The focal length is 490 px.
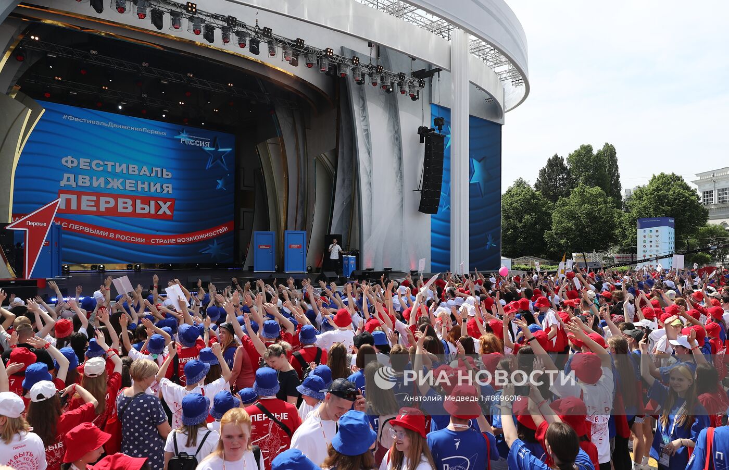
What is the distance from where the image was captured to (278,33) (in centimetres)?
1731

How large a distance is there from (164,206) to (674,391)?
2388 cm

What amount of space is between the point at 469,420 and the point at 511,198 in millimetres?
47474

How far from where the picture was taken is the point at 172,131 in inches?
944

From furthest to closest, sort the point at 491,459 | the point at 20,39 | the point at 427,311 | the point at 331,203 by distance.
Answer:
the point at 331,203
the point at 20,39
the point at 427,311
the point at 491,459

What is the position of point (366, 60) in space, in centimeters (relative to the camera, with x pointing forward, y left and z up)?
(1972, -7, 704)

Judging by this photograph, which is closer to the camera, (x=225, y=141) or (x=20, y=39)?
(x=20, y=39)

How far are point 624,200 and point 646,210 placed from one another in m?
21.8

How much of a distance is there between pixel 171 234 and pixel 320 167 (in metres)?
8.30

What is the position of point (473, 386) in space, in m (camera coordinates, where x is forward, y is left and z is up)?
(2.92, -0.65, -0.91)

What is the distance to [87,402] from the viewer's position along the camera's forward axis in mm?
3586

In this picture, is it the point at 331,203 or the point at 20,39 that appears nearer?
the point at 20,39

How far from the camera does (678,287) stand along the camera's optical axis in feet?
40.8

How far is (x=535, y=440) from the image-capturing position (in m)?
2.80

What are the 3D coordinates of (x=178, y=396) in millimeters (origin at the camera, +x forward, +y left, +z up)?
(3768, 1434, -1246)

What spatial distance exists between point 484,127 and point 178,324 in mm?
22308

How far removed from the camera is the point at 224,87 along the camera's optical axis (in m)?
21.4

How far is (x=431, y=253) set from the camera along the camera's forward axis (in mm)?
22516

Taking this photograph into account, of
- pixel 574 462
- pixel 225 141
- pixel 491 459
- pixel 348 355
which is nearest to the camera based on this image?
pixel 574 462

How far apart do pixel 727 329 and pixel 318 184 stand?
17576 mm

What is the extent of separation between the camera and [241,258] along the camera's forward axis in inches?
1082

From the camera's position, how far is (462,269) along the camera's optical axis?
72.1ft
